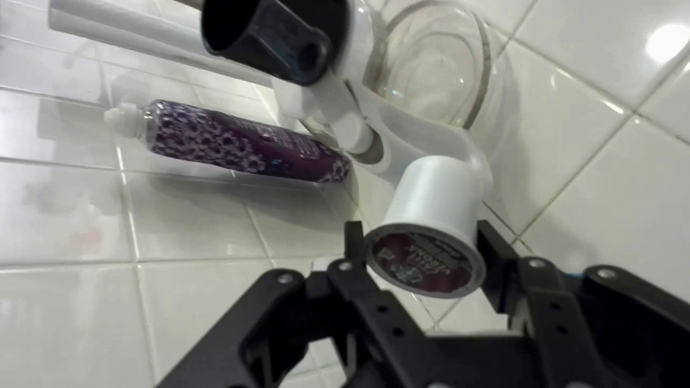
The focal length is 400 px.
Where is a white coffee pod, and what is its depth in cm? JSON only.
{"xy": [439, 196], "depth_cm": 15.1}
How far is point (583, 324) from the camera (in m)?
0.090
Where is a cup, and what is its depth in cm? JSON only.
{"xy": [280, 40], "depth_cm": 21.6}
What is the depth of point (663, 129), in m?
0.234
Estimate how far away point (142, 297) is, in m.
0.272
